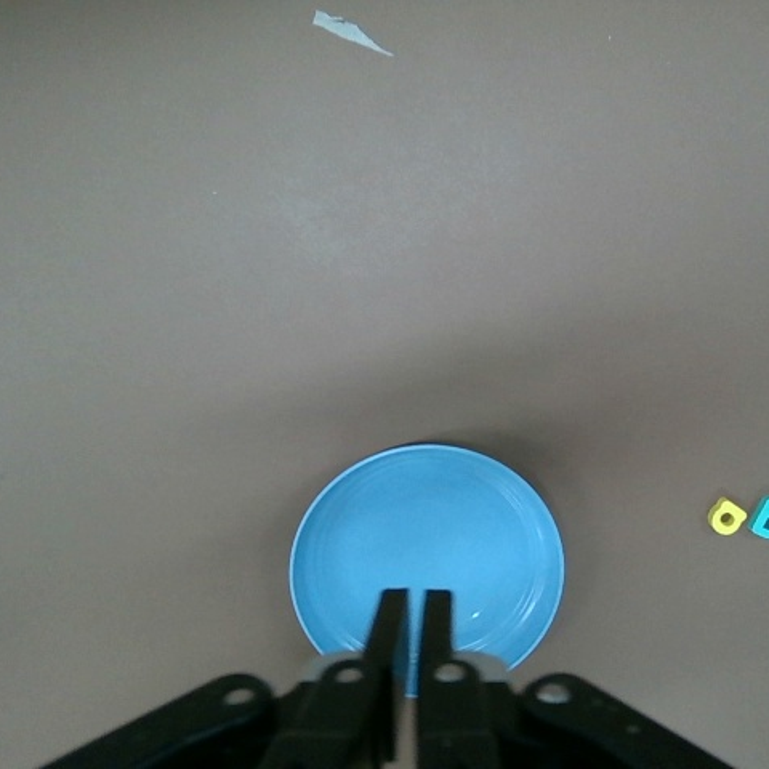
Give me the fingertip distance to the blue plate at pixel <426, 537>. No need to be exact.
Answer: About 12 in
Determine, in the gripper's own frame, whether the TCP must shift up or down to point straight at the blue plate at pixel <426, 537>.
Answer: Down
